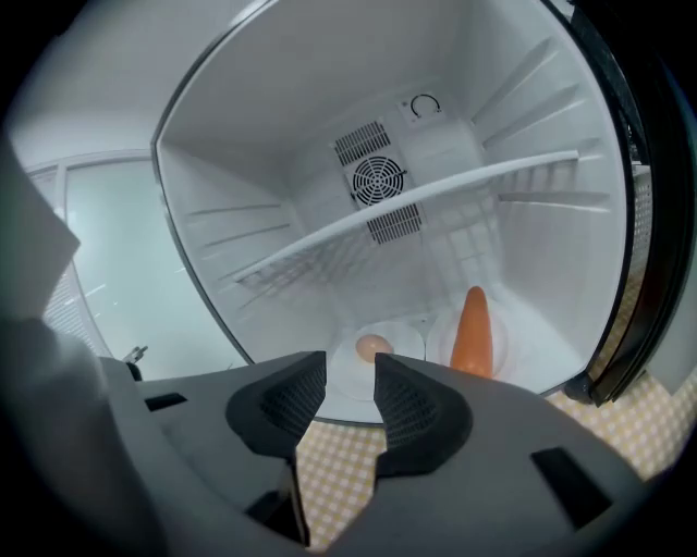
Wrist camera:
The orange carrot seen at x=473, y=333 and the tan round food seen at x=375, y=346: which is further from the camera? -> The tan round food.
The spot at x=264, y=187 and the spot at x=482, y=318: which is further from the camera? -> The spot at x=264, y=187.
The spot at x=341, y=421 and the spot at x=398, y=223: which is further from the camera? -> The spot at x=398, y=223.
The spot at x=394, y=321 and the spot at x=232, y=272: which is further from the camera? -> The spot at x=394, y=321.
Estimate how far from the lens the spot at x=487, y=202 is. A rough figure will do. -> 0.21 m.
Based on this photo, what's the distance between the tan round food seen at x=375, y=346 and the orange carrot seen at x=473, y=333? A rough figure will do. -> 0.14 m.
